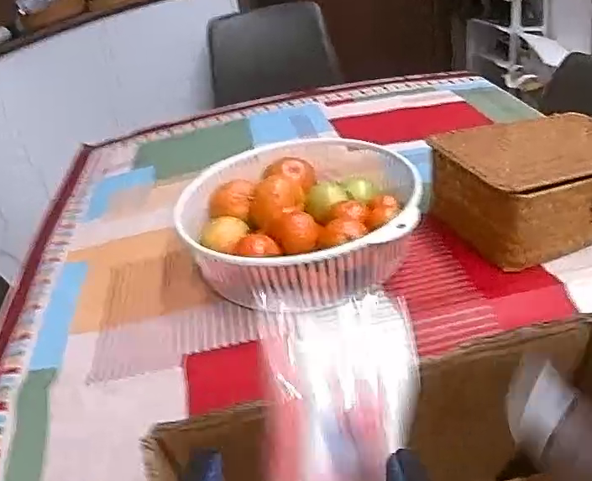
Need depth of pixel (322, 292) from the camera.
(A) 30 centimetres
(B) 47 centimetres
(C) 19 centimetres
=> B
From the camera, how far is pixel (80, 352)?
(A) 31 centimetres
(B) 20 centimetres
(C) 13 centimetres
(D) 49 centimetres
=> D
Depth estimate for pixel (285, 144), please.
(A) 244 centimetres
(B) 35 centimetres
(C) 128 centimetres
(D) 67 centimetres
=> D
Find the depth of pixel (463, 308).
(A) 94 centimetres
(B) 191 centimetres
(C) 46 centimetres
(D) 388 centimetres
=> C
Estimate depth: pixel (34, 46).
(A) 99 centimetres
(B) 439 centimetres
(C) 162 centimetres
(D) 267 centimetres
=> C
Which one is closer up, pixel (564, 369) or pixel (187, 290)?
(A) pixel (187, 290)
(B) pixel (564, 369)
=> B
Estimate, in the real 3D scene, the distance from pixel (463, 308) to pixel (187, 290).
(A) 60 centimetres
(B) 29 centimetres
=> B
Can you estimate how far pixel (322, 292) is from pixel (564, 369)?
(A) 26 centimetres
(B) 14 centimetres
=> A
